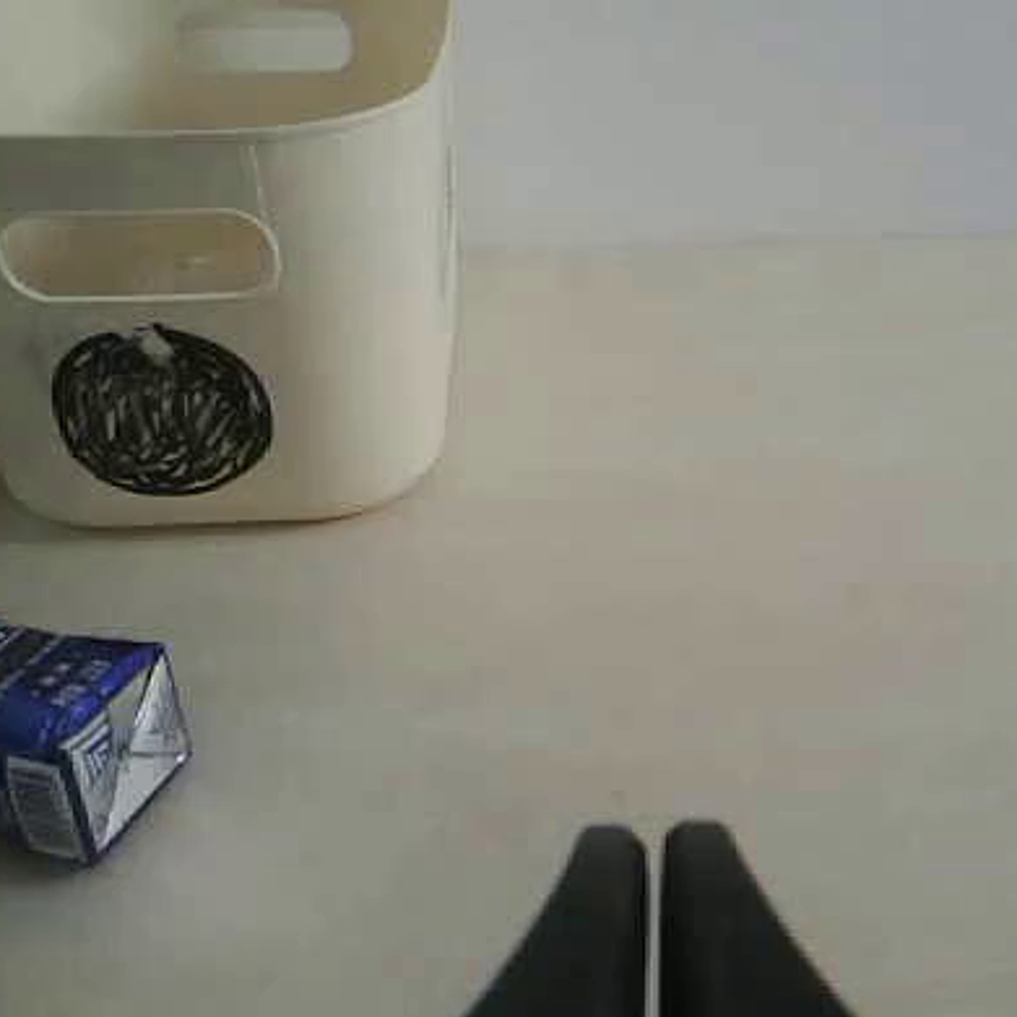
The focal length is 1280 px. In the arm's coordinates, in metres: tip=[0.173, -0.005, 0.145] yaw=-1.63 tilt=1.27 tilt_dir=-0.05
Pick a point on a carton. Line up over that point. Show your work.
Carton: pixel (11, 742)
Spot straight below the gripper: below the picture
Gap right in the picture ≈ -0.158 m
Gap up in the picture ≈ 0.147 m
Picture right, in the arm's axes = (cos(yaw), sin(yaw)) = (cos(-1.63), sin(-1.63)) = (-0.059, -0.998)
Picture up, in the arm's axes = (-sin(yaw), cos(yaw)) = (0.998, -0.059)
Move = gap right * picture right + gap up * picture up = -0.158 * (-0.059, -0.998) + 0.147 * (0.998, -0.059) = (0.156, 0.149) m
Goal = tip + move = (0.173, -0.005) + (0.156, 0.149) = (0.329, 0.144) m
Length of the move = sqrt(0.156^2 + 0.149^2) = 0.216 m
Lined up before the move (within 0.02 m)? 0.216 >= 0.02, so no
